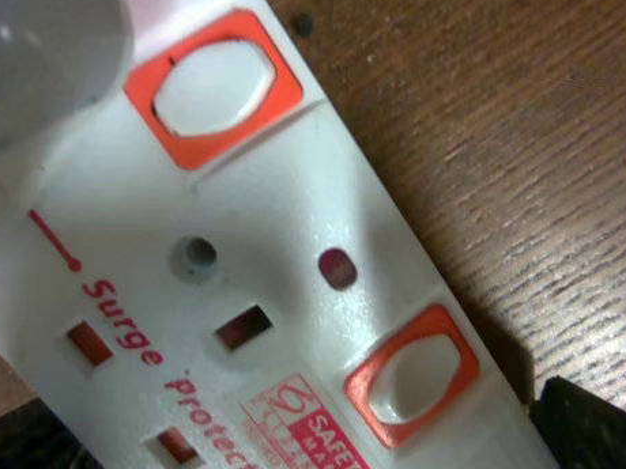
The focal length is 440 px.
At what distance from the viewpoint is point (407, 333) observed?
0.234 ft

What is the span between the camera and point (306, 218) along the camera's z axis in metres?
0.066

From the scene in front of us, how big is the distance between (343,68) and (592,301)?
0.237ft

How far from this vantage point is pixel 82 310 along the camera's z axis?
0.068m

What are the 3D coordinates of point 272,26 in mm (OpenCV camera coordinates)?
(-6, -31, 65)

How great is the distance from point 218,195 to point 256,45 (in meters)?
0.022

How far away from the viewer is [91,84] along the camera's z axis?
0.063m

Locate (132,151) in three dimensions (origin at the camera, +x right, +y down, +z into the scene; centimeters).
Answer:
(-2.5, -1.1, 6.2)

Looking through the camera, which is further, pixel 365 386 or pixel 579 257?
pixel 579 257

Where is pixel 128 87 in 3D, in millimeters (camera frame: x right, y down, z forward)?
(-25, -20, 61)

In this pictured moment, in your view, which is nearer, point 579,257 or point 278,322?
point 278,322

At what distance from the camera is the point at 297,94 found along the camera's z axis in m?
0.066

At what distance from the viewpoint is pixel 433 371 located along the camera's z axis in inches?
2.85

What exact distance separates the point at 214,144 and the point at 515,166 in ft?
0.197

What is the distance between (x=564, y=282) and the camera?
9.2 cm

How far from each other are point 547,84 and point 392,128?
0.104ft

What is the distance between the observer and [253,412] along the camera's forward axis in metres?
0.071

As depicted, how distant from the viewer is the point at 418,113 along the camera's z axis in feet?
0.282

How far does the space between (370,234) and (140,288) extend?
0.117ft

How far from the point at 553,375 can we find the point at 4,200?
0.359ft

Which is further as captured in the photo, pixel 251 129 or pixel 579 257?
pixel 579 257
